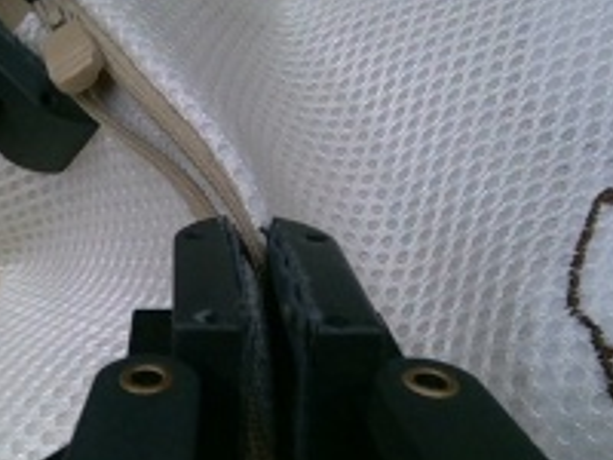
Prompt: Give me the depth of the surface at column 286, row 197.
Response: Close to 5.4 in.

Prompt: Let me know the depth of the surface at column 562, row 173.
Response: 4.8 in from the camera.

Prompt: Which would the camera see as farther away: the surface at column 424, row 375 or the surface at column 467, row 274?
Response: The surface at column 467, row 274 is the more distant one.

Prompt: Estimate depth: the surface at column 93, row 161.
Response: 5.5 in.

